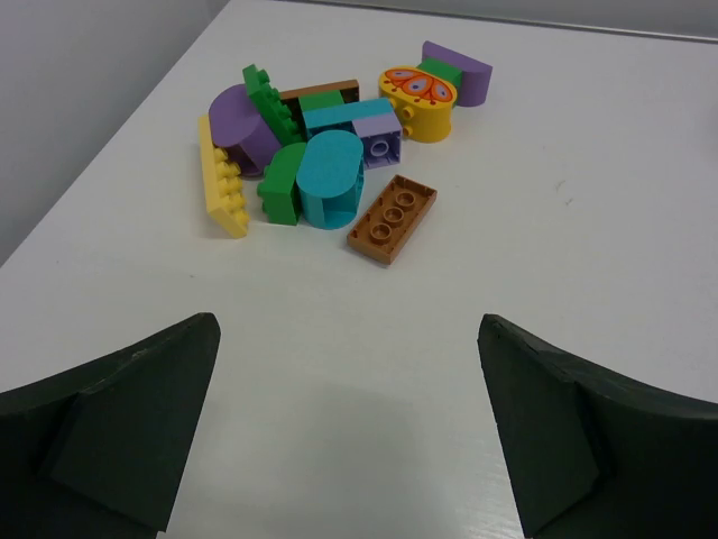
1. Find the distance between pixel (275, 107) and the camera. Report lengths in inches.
about 11.4 inches
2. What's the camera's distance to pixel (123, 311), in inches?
about 10.2 inches
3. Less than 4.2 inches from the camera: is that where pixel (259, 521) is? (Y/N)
N
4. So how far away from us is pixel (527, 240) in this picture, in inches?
about 11.1 inches
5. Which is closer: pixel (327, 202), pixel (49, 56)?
pixel (327, 202)
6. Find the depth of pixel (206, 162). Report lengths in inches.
about 11.3 inches
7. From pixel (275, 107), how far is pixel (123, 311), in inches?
about 6.3 inches
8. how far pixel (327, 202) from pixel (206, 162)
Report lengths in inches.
about 3.4 inches
